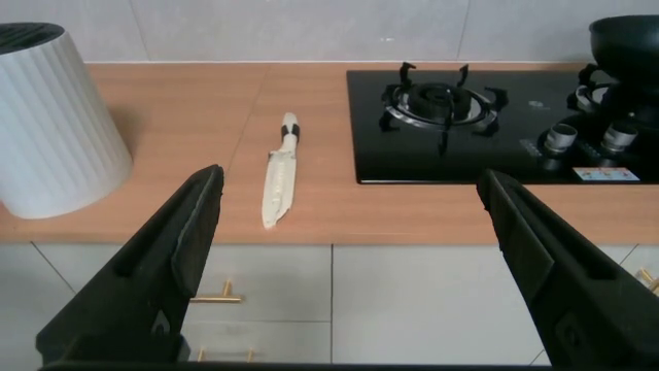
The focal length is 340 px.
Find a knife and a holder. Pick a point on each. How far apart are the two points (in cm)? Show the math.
Knife: pixel (280, 184), depth ≈ 48.7 cm
Holder: pixel (51, 123), depth ≈ 39.1 cm
Offset in the image plane ≈ 26.6 cm
Depth offset = 48.7 - 39.1 = 9.6 cm
Total distance = √(offset in the image plane² + depth offset²) = √(26.6² + 9.6²) = 28.3 cm
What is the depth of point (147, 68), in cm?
86.4
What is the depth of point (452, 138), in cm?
61.0
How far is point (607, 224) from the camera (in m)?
0.456
